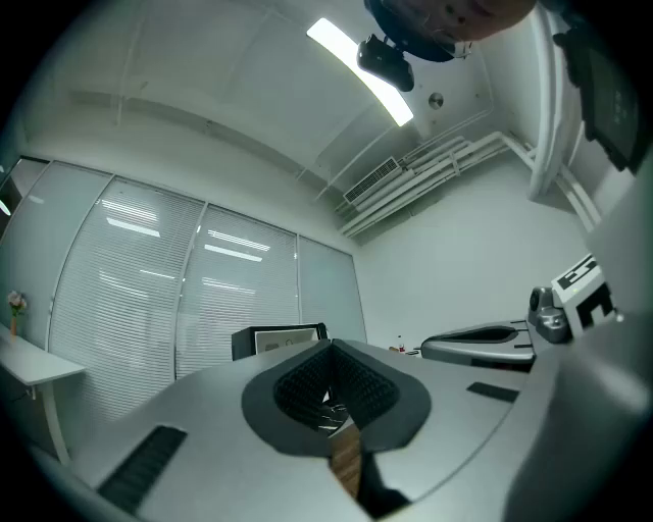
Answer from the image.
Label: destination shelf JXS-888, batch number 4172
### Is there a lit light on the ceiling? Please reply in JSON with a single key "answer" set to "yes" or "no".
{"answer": "yes"}

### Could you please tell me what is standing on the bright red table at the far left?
The table is white; flowers stand on it.

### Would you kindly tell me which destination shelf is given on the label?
The destination shelf on the label is JXS-888.

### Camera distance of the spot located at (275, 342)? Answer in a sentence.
The camera sees the spot located at (275, 342) at a depth of 2.8 ft.

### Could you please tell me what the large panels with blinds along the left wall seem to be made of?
They seem to be made of glass.

